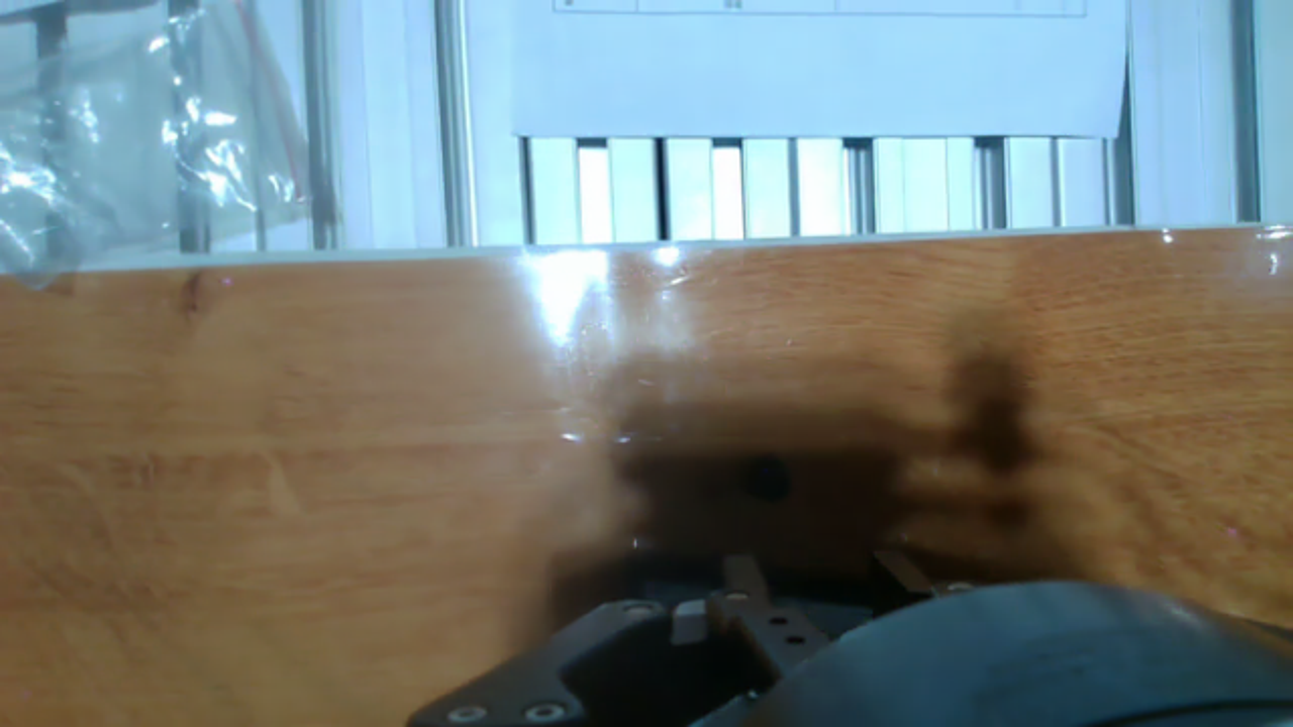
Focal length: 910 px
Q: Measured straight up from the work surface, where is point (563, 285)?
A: Approx. 0.0 in
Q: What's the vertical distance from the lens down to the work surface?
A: Approx. 12.4 in
